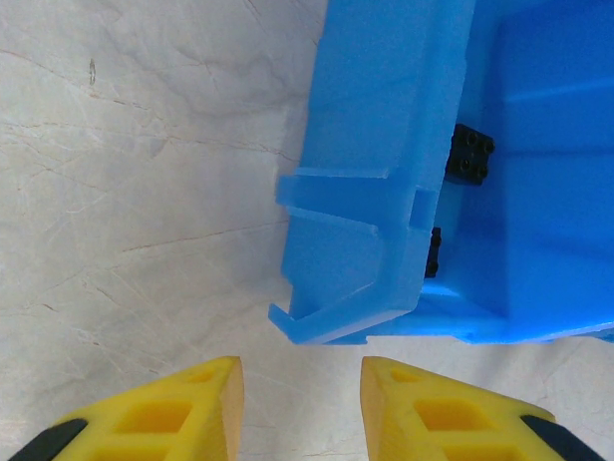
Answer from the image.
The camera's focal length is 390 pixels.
> Find the depth of the spot at pixel column 212, row 429. Use cm. A rough figure will do. Tell me briefly.
Approximately 6 cm.
> What's the camera depth reading for the spot at pixel column 403, row 120 in cm? A rough figure will do. Answer in a sentence.
It's roughly 13 cm from the lens.
> hey which is further back, the spot at pixel column 348, row 434 or the spot at pixel column 254, row 63
Answer in a sentence.
I'd go with the spot at pixel column 348, row 434.
> If you stretched a string from the spot at pixel column 254, row 63 straight to the spot at pixel column 212, row 429, how long would it be in cm? A rough figure will do. Tell me briefly.
Close to 18 cm.
